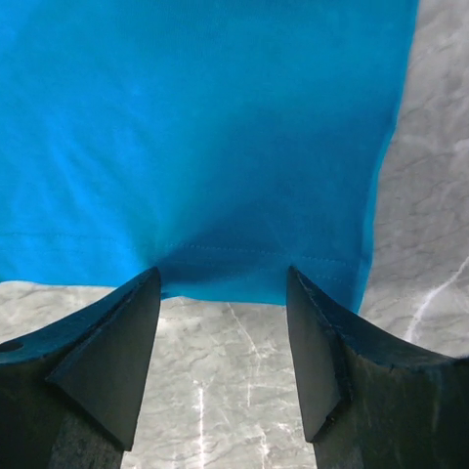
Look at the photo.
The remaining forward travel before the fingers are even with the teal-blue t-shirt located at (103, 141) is one inch.
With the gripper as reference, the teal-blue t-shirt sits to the left.
